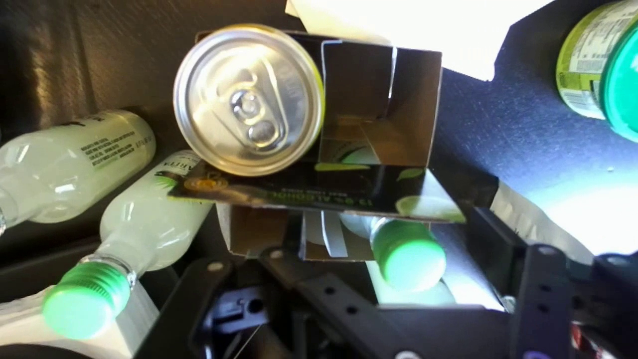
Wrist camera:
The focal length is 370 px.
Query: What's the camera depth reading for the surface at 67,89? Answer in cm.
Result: roughly 26.9 cm
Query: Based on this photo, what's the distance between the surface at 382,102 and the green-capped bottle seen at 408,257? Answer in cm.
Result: roughly 17.1 cm
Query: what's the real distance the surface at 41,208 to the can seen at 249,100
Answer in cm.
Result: roughly 11.9 cm
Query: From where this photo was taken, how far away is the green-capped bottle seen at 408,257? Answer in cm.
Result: roughly 13.9 cm
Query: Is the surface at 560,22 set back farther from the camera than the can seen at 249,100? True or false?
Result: true
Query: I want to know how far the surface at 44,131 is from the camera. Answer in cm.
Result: roughly 19.4 cm
